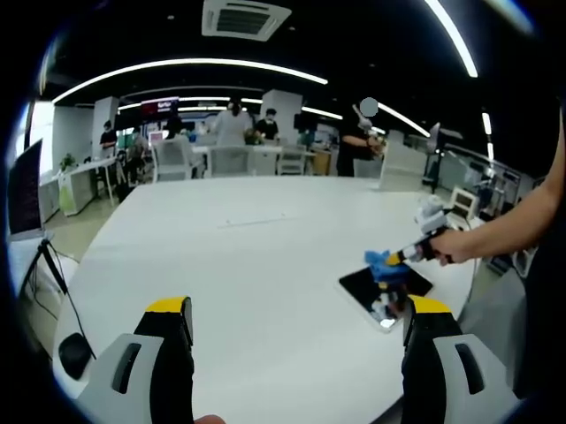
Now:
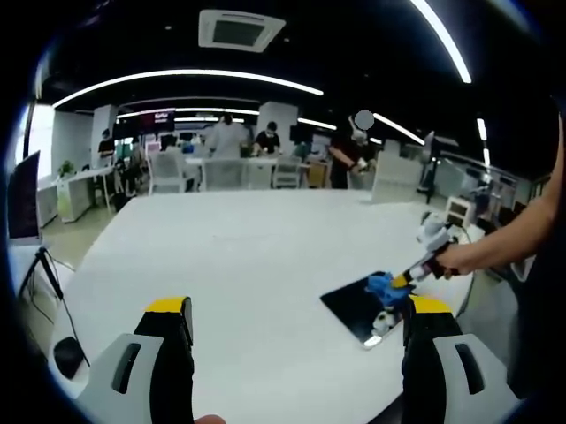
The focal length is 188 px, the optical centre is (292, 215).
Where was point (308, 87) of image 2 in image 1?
[312, 76]
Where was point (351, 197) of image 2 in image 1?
[358, 184]
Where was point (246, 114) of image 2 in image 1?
[249, 103]
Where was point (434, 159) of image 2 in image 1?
[438, 151]
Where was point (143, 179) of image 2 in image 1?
[146, 169]
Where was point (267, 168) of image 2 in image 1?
[272, 156]
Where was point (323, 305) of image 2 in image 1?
[337, 289]
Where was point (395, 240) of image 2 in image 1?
[403, 228]
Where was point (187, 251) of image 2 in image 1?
[195, 236]
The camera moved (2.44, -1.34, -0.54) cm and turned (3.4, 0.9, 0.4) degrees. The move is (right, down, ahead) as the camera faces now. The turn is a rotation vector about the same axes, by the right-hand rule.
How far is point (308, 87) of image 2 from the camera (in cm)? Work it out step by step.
In image 1: (312, 76)
Lens distortion: too large to triangulate
Estimated depth: about 365.4 cm
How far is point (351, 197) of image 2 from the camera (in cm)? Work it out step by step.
In image 1: (358, 184)
Lens distortion: small
Corrected for the turn = (358, 184) rotated by (-3.4, -0.9, -0.4) degrees = (354, 195)
Disparity in x = 354 - 351 = 3 px, too small to triangulate
Estimated depth: about 134.7 cm
